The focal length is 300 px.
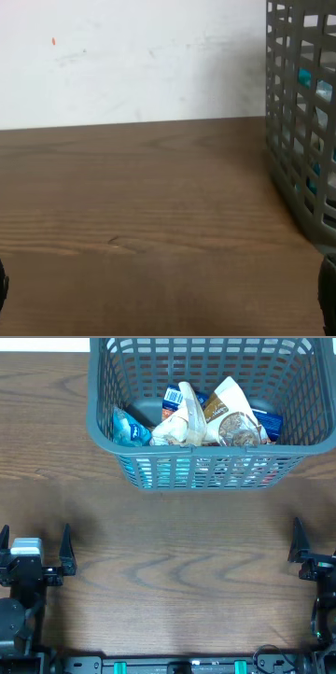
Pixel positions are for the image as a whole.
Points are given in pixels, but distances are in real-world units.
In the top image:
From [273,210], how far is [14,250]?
12.05 inches

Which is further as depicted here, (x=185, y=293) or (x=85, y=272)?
(x=85, y=272)

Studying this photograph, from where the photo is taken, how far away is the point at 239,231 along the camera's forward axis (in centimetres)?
34.4

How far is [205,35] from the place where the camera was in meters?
0.537

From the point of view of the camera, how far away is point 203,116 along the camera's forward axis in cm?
61.7

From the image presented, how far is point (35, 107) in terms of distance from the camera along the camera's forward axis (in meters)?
0.602

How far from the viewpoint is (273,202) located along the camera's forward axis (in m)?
0.386

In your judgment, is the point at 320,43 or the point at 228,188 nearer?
the point at 320,43

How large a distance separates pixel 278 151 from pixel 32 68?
0.467m

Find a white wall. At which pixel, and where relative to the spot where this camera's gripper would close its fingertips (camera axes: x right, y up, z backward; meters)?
(81,56), offset (-0.154, 0.241, -0.457)

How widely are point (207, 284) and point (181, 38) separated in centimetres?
42.3

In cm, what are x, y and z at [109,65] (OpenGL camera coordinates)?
(-11.0, 19.1, -56.1)

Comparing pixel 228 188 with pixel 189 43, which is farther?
pixel 189 43

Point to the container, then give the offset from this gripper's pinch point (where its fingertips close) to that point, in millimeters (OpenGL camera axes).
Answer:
[315,202], offset (143, 2, -194)

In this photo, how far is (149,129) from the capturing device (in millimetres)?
593

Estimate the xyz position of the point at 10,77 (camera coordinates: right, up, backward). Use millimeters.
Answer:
(-306, 177, -568)

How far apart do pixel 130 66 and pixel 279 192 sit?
34.7 centimetres

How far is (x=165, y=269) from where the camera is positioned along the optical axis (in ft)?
0.991

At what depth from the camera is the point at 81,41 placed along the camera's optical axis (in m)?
0.539
